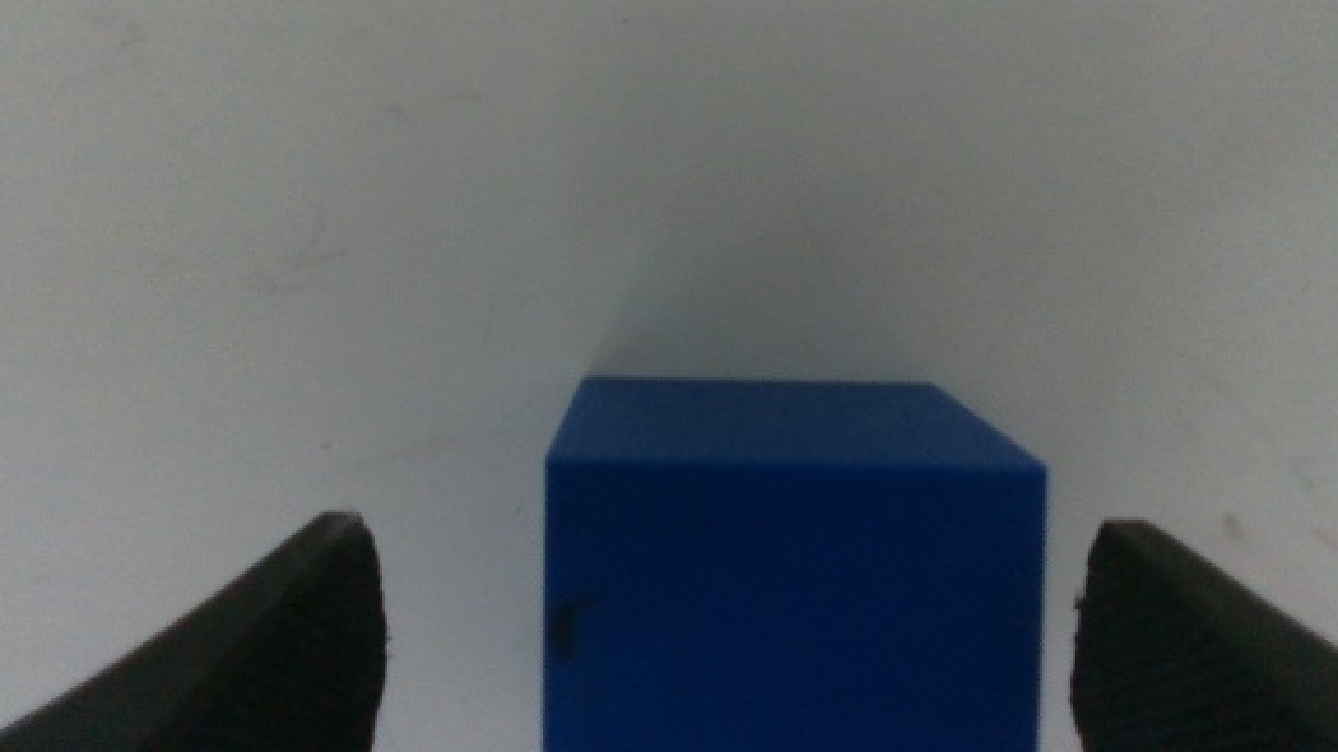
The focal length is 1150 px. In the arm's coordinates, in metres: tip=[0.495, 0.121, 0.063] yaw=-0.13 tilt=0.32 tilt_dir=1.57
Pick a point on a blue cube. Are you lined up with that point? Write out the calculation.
Blue cube: pixel (796, 562)
Spot straight below the gripper: (735, 598)
Gap right in the image ~ 0.006 m
Gap up in the image ~ 0.005 m
Image right, in the arm's axes = (cos(yaw), sin(yaw)) = (cos(-0.13), sin(-0.13)) = (0.992, -0.130)
Image up, in the arm's axes = (-sin(yaw), cos(yaw)) = (0.130, 0.992)
Move = gap right * image right + gap up * image up = 0.006 * (0.992, -0.130) + 0.005 * (0.130, 0.992) = (0.007, 0.004) m
Goal = tip + move = (0.495, 0.121) + (0.007, 0.004) = (0.502, 0.125) m
Distance to move = sqrt(0.007**2 + 0.004**2) = 0.008 m
Lined up (within 0.02 m)? 0.008 < 0.02, so yes
